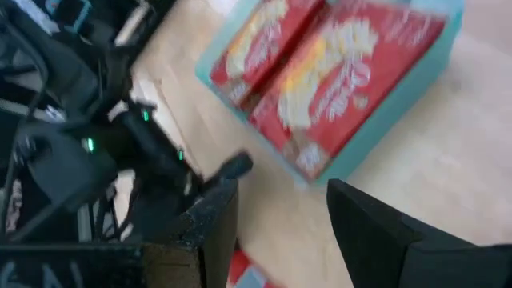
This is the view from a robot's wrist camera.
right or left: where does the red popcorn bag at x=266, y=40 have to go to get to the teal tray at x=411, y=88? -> right
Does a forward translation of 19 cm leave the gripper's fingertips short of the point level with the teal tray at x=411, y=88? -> No.
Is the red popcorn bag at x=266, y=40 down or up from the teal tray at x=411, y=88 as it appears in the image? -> up
